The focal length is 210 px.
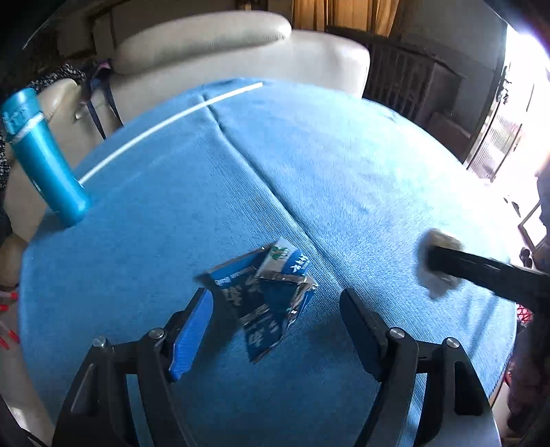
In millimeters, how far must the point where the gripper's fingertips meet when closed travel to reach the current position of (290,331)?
38

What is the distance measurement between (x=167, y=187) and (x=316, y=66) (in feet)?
1.944

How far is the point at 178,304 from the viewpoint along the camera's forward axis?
149 millimetres

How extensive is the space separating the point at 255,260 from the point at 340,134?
25.0 cm

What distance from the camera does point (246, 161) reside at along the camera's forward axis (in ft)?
0.813

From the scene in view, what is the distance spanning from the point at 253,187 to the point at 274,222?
0.052 meters

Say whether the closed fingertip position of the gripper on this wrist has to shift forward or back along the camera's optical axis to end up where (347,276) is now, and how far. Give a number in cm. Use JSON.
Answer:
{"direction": "forward", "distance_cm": 3.4}

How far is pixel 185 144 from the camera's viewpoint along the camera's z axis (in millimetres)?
276

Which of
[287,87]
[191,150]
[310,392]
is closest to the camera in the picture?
[310,392]

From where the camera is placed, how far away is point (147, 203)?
0.687 ft

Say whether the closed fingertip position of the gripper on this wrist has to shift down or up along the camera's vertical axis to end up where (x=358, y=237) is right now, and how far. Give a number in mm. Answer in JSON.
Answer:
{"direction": "up", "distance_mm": 33}

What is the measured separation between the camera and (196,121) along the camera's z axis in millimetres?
321

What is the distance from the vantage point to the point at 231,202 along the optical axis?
0.209 metres

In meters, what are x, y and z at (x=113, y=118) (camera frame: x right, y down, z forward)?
(-0.440, -0.318, 0.381)

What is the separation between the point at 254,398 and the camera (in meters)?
0.112

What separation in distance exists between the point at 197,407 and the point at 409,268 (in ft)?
0.699

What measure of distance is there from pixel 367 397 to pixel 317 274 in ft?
0.359

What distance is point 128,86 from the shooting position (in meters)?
0.338

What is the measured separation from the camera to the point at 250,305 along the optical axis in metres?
0.147

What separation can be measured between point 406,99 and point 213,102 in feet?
5.493

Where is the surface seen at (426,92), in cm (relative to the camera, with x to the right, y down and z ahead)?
(112.9, -106.3, 98.3)

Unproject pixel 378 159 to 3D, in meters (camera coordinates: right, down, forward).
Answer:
(0.149, -0.109, 0.262)

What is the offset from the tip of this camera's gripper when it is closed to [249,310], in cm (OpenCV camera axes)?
(-1.8, 1.9, 1.5)

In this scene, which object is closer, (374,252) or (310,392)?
(310,392)

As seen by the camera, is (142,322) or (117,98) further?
(117,98)

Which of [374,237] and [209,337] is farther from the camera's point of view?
[374,237]

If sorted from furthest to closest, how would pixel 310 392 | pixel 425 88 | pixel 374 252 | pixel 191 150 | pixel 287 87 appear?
pixel 425 88 > pixel 287 87 > pixel 191 150 > pixel 374 252 > pixel 310 392
